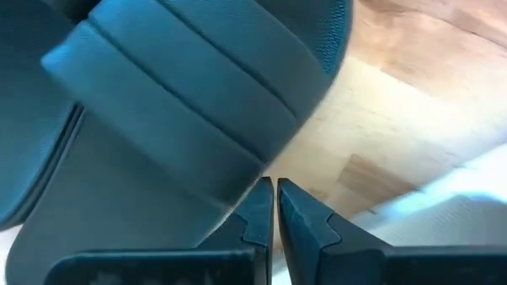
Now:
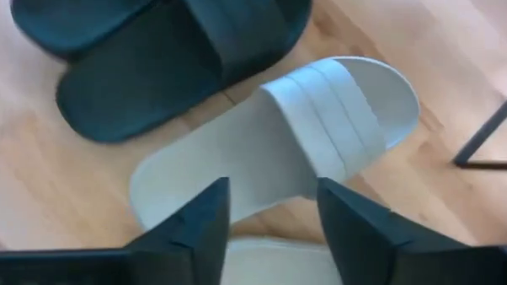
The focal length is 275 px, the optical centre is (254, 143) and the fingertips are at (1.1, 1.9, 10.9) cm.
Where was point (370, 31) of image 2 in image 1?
out of view
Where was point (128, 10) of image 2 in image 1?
[44, 147]
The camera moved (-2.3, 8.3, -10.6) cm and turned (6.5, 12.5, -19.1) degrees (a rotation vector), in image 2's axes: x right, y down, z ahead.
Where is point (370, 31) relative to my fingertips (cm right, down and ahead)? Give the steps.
In image 1: out of view, so can't triangulate
Depth: about 27.7 cm
Right of the camera: about 11.9 cm
Down from the camera: about -11.4 cm
From the fingertips = (right, down, depth) - fingertips = (11.9, -11.4, 27.7) - (1.1, 1.9, 10.9) = (10.8, -13.3, 16.8) cm
Would closing now pinch that exact spot? no
